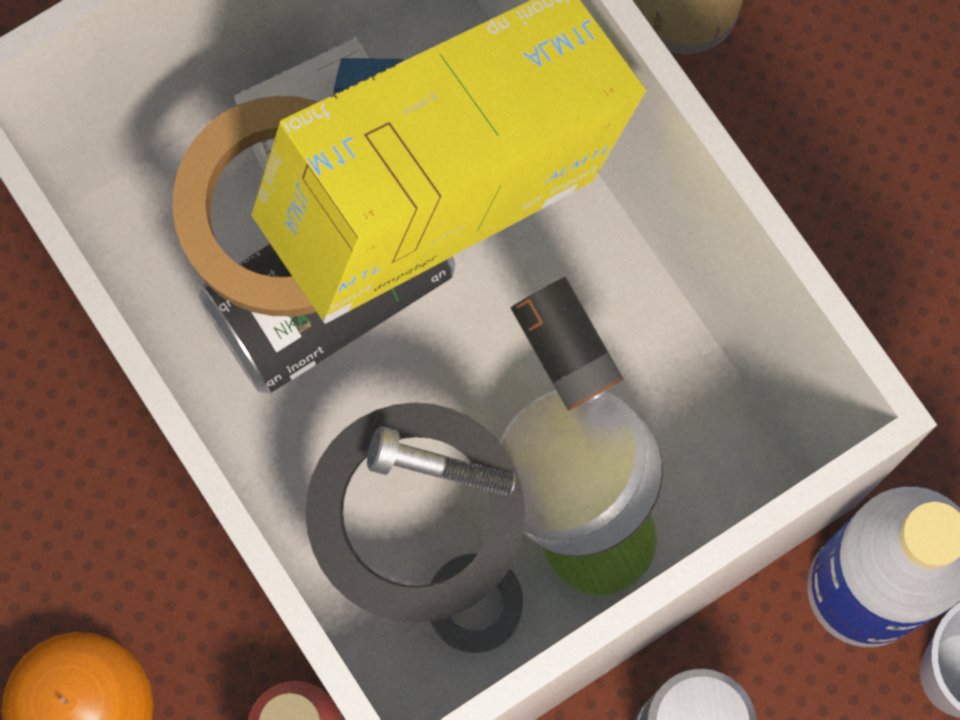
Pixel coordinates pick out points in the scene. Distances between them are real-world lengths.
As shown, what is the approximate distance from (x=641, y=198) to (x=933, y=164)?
0.185 meters

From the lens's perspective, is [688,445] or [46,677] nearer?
[46,677]

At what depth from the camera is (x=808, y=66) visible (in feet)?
4.312

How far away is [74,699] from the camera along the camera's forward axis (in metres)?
1.155

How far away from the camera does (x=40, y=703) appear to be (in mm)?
1156

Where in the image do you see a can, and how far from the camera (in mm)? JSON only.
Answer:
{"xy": [583, 472], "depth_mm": 1155}

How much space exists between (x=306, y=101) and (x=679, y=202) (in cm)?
20.1

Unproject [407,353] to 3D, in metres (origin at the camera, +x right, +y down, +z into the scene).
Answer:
(-0.041, -0.004, 1.270)

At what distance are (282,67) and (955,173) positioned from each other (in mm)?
392

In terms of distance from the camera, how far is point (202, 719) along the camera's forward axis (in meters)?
1.225

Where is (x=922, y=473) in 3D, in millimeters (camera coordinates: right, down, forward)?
(247, 63, 1259)

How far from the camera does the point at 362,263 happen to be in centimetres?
103.6

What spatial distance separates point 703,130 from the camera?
107.3 cm

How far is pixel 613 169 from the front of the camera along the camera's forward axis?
1258mm

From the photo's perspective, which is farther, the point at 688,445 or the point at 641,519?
the point at 688,445

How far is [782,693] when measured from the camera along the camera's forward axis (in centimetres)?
123.0

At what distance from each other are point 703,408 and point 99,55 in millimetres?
387

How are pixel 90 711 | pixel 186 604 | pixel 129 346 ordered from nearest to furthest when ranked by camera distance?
pixel 129 346
pixel 90 711
pixel 186 604
